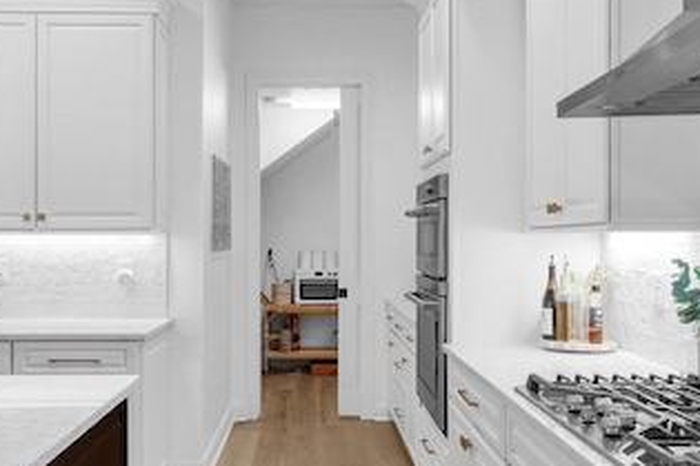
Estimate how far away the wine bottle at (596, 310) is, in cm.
302.9
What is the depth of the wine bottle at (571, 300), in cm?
304.7
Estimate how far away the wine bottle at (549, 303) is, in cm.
313.5
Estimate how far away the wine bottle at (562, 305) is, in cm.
305.9
